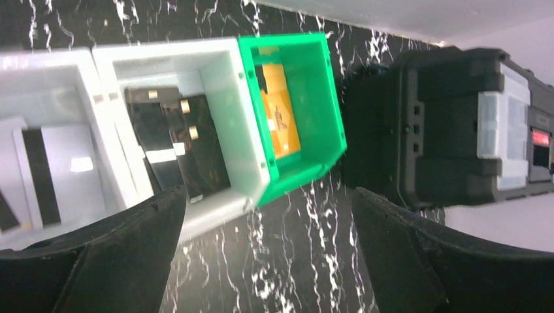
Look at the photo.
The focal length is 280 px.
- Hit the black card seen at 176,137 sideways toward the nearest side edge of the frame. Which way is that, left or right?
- left
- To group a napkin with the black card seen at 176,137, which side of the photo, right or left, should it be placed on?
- left
